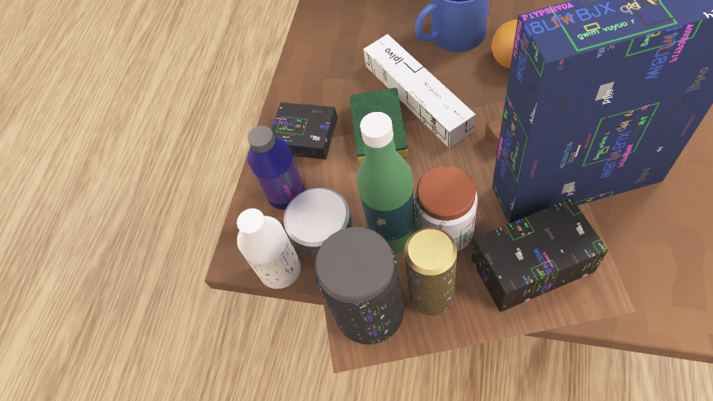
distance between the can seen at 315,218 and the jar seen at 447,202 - 17.7 centimeters
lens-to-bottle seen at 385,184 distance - 59.5 centimeters
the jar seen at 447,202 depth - 63.9 centimeters
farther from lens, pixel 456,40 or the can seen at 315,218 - pixel 456,40
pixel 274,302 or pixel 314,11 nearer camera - pixel 314,11
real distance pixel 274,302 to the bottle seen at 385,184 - 120.3 centimeters
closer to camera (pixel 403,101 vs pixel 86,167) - pixel 403,101
